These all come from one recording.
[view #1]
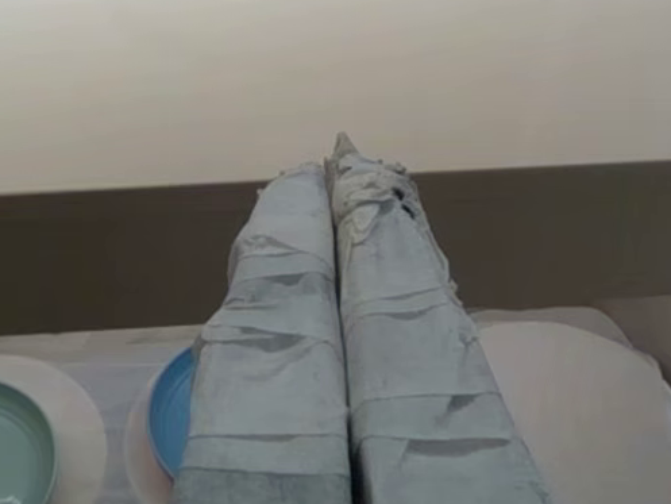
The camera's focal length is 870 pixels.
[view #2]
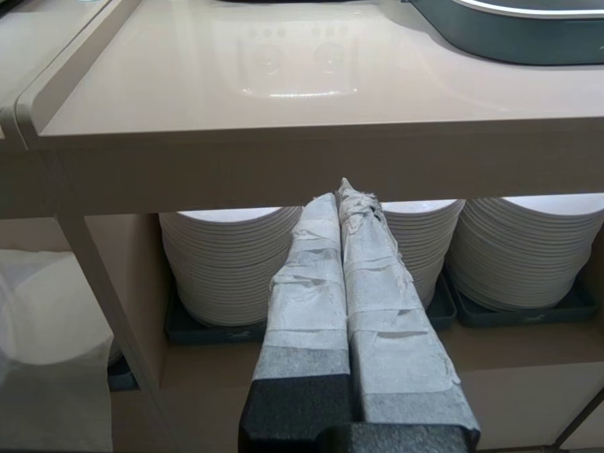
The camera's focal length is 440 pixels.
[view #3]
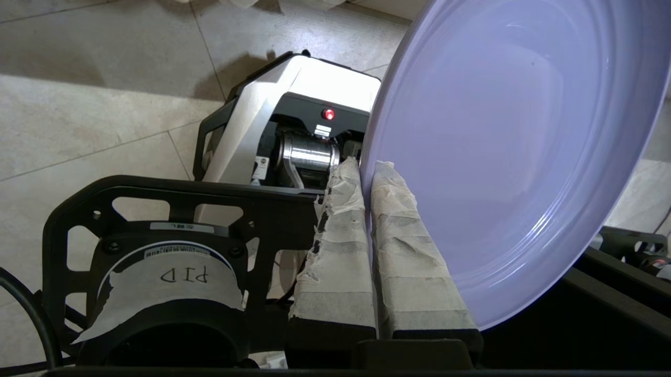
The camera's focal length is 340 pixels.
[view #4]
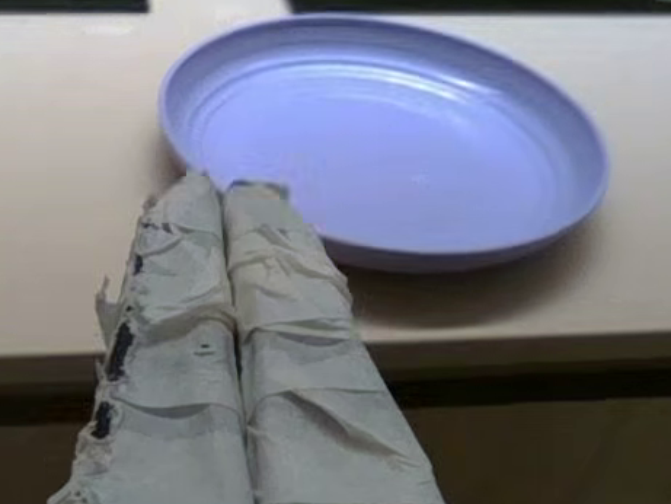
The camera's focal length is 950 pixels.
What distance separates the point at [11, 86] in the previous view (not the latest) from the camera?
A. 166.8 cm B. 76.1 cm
B.
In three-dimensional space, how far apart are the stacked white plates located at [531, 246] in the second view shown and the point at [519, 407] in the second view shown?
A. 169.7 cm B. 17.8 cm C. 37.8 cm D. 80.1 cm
C.
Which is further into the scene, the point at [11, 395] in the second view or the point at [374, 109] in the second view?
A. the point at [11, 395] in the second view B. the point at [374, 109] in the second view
A.
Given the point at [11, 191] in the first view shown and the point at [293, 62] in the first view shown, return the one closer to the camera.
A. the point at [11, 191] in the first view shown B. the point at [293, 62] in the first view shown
A.
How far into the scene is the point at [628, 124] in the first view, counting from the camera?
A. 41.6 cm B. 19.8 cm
A.
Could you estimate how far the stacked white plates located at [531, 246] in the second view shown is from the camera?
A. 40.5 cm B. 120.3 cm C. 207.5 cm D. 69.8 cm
D.
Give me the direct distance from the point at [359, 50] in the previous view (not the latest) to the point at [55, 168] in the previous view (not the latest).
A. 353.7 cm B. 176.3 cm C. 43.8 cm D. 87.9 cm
D.
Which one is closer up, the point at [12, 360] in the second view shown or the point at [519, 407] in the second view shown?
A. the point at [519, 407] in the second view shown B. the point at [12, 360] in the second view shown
B.
